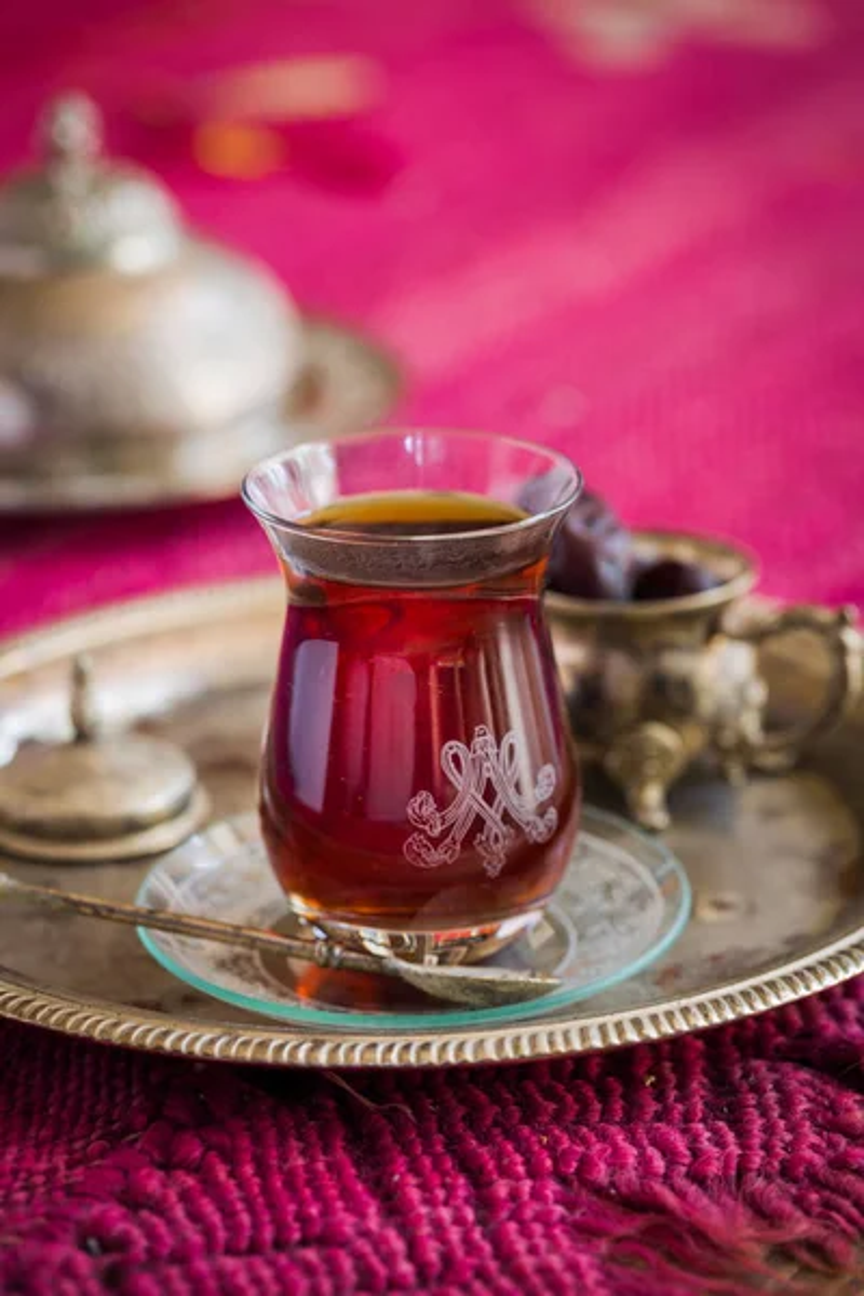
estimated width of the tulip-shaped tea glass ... 5.1 cm.
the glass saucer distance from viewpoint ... 55.7 cm.
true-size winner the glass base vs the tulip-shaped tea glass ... The tulip-shaped tea glass.
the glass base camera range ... 53.6 cm.
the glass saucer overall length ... 10.2 cm.
